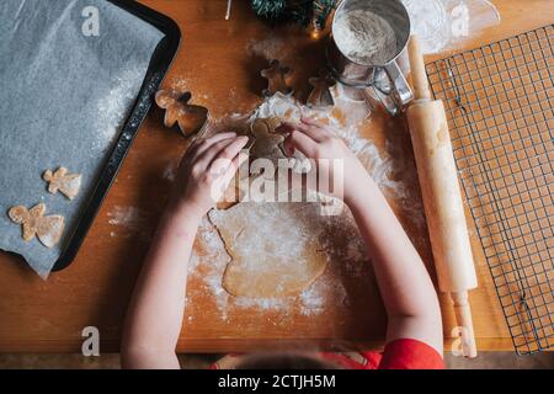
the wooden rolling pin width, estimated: 0.046 meters.
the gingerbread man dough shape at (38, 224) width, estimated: 0.053 meters.
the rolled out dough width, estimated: 0.127 meters.
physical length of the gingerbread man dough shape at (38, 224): 0.076 meters.
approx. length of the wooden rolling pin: 0.425 meters.
